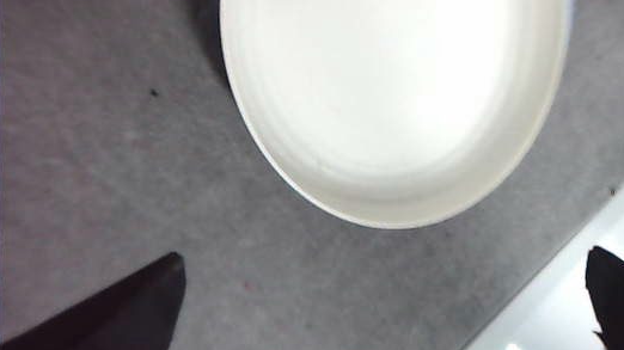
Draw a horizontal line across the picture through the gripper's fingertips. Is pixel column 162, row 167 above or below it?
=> above
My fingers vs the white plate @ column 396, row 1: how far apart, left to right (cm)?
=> right 0.3 centimeters
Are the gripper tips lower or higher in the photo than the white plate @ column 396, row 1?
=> lower
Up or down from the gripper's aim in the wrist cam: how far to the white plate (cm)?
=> up 3.7 centimeters
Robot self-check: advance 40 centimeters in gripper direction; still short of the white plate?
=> no
